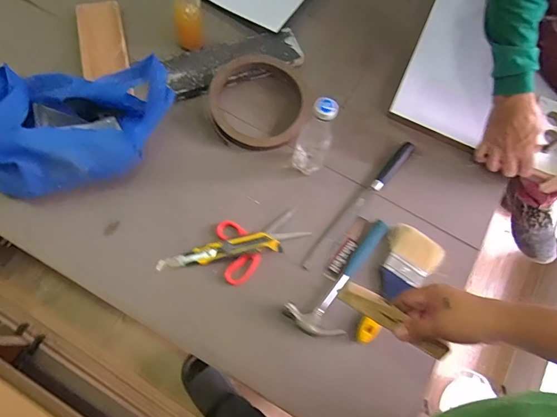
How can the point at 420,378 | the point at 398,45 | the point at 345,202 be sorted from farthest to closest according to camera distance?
the point at 398,45 > the point at 345,202 > the point at 420,378

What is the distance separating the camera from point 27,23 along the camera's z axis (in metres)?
0.787

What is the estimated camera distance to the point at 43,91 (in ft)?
2.168

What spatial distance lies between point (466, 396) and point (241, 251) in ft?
2.760

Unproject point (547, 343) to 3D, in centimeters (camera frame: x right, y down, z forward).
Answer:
(29.0, 14.6, 41.2)

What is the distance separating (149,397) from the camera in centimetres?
112.8

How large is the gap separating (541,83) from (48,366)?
1415mm

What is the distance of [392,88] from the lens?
1130 mm

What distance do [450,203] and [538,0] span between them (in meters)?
0.366

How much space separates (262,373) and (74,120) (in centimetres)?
54.7

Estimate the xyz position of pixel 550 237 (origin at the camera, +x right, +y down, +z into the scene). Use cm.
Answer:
(83.7, 9.0, 117.7)

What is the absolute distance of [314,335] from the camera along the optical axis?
2.128 ft

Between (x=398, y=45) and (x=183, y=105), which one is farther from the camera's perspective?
(x=398, y=45)

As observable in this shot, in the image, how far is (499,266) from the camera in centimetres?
134.1

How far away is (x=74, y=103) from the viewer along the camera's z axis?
2.243 feet

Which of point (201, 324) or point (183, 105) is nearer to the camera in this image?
point (201, 324)

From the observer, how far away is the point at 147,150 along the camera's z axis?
743mm

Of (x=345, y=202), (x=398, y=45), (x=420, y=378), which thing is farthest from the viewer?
(x=398, y=45)

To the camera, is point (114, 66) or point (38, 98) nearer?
point (38, 98)

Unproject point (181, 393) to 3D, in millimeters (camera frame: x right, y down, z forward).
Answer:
(-299, 570, 1177)

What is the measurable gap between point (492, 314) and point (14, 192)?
2.406 ft

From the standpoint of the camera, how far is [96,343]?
1.167 meters

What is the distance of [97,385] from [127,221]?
66.4cm
